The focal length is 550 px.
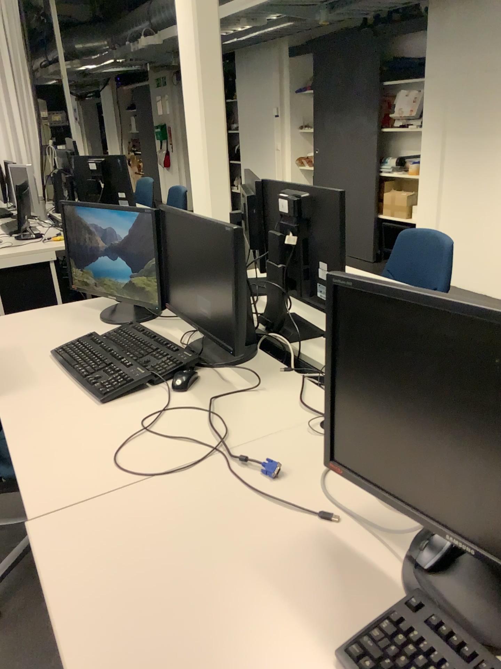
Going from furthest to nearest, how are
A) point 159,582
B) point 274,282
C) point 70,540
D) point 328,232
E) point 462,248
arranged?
point 462,248, point 274,282, point 328,232, point 70,540, point 159,582

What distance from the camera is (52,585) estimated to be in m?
0.93

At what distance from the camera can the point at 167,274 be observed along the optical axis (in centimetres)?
190

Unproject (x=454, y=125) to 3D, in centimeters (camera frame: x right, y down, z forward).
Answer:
(160, -158, 434)

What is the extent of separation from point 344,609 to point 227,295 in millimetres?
901

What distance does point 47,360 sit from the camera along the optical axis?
5.92 feet

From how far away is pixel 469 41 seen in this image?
4.08 metres

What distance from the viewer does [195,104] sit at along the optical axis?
11.4 feet

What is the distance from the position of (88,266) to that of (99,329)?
1.18 ft

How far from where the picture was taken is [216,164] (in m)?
3.57

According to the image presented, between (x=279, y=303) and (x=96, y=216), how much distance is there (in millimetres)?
809

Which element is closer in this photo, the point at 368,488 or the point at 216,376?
the point at 368,488

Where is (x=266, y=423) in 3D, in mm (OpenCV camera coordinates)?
(42, 238, 1371)

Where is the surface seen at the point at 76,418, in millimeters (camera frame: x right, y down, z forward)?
(-456, 238, 1451)

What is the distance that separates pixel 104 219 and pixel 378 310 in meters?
1.55

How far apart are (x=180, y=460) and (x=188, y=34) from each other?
10.0 feet

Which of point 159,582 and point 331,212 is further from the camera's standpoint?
point 331,212

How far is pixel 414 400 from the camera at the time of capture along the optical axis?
82cm

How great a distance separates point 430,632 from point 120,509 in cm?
61

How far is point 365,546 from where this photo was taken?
973 mm

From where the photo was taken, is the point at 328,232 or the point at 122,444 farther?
the point at 328,232

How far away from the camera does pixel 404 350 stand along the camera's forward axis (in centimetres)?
82

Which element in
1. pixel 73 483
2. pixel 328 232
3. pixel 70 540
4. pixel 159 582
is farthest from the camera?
pixel 328 232
